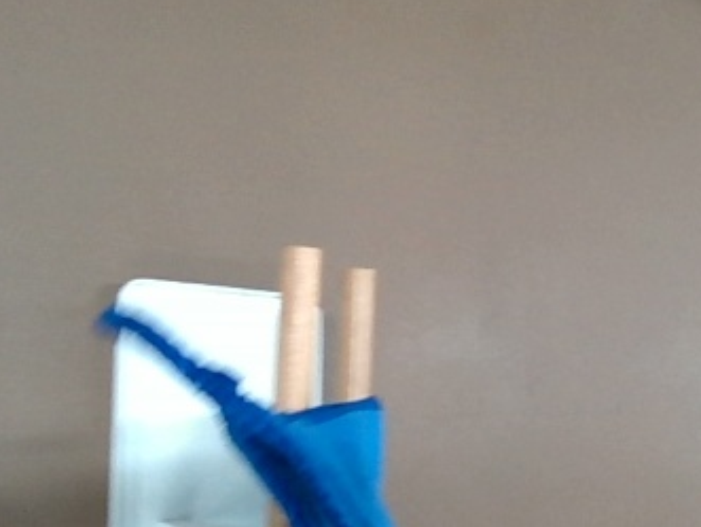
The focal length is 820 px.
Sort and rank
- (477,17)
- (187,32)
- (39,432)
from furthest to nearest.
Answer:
(477,17)
(187,32)
(39,432)

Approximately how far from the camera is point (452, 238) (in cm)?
52.7

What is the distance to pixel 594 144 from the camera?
0.604 metres

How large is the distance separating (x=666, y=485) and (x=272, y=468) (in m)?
0.505

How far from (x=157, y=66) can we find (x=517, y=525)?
34.5 centimetres

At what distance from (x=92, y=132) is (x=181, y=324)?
0.102m

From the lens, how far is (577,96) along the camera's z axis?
1.977 ft

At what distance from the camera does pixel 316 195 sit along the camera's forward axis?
1.591 ft

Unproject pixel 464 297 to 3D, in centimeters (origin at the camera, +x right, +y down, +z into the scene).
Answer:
(7.4, 2.2, 52.4)

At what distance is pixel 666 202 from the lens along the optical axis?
2.088ft

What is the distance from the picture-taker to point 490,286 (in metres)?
0.535

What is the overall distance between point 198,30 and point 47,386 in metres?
0.202

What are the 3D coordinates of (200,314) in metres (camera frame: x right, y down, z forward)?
(-0.076, 0.027, 0.434)

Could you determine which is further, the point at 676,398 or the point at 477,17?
the point at 676,398

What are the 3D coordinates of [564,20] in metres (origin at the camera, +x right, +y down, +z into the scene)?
(0.157, -0.177, 0.608)

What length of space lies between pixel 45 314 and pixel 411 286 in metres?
0.206

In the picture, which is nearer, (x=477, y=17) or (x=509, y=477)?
(x=509, y=477)

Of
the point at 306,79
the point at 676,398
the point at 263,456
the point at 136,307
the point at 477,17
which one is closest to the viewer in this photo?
the point at 263,456

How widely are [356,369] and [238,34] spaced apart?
0.215m

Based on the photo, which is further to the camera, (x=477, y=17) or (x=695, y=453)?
(x=695, y=453)

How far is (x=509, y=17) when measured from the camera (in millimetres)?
582

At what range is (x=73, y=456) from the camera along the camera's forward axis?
0.397 m

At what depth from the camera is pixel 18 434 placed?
1.273 ft
